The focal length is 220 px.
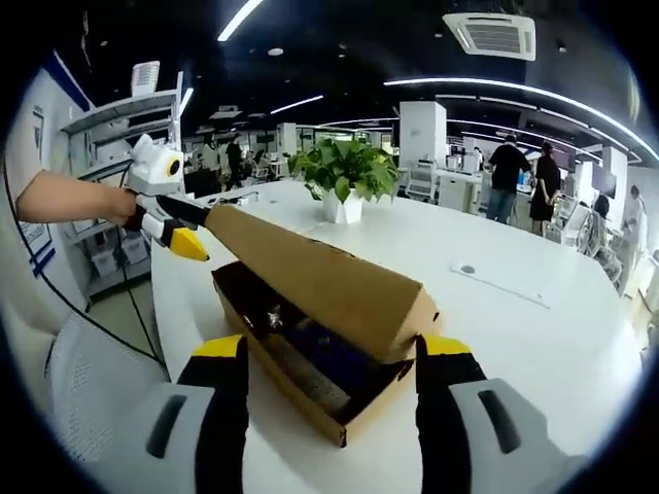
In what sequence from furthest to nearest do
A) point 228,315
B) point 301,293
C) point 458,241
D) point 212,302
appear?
point 458,241 > point 212,302 > point 228,315 > point 301,293

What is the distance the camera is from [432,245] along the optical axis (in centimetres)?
58.5

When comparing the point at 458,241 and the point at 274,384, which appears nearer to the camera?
the point at 274,384

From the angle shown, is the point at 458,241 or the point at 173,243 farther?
the point at 458,241

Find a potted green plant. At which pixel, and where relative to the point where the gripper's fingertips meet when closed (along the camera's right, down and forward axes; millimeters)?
(345,170), offset (38, -283, 521)

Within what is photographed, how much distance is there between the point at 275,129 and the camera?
19.009ft

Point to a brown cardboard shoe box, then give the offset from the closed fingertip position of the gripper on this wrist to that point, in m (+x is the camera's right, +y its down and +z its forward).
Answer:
(309, 399), offset (-0.028, 0.075, 0.018)

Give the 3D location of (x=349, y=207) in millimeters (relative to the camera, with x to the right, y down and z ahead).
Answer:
(69, -124, 738)

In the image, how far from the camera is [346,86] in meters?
4.054

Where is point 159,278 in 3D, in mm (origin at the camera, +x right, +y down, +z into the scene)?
(-443, 91, 431)

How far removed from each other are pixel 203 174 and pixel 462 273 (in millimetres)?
2923

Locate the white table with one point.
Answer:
(525,340)

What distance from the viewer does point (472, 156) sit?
4.384m

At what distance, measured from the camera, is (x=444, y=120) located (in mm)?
4645

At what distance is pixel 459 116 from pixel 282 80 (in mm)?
4896

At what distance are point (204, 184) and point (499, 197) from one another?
12.238 ft

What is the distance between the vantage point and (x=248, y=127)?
5.752 m

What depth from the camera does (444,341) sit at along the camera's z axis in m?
0.087

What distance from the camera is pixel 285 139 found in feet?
18.722

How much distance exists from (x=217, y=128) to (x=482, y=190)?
705.8 centimetres
